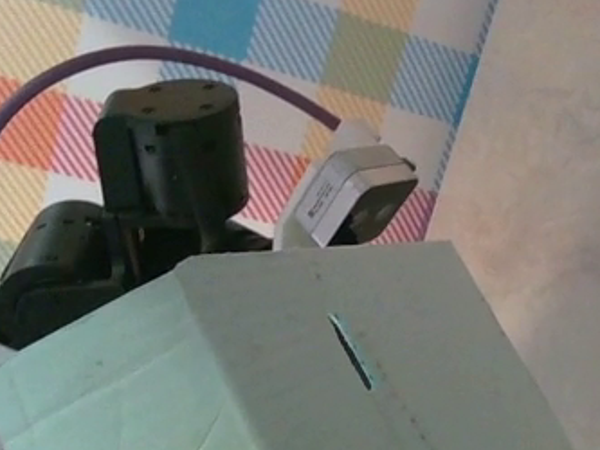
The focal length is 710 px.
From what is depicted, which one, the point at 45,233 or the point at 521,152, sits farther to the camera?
the point at 521,152

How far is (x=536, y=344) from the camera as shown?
546 millimetres

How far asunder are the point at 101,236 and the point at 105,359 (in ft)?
0.856

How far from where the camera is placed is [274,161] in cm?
84.7

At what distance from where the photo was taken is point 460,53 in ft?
2.789

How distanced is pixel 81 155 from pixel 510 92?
0.471 metres

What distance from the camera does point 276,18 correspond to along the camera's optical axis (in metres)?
0.813

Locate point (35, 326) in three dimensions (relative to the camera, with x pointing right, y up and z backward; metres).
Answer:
(-0.133, -0.052, -0.374)

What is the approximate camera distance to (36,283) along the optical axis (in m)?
0.370

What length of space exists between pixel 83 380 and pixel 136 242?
0.778 ft

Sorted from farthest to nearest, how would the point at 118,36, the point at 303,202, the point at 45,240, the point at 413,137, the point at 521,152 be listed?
the point at 413,137 > the point at 118,36 > the point at 521,152 > the point at 45,240 > the point at 303,202

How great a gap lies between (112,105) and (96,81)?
18.88 inches

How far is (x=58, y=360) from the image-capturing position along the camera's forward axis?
15.2cm

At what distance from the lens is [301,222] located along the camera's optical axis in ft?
1.013

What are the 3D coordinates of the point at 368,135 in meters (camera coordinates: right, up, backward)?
(0.031, 0.040, -0.319)

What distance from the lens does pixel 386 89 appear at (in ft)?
2.781

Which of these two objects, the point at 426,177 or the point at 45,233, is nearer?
the point at 45,233

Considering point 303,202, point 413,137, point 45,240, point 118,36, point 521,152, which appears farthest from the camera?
point 413,137

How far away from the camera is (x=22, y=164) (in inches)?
31.94

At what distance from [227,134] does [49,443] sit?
0.218m

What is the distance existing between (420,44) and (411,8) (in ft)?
0.141

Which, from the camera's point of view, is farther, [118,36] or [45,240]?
[118,36]

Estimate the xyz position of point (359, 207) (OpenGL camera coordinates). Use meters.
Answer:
(0.025, 0.007, -0.298)
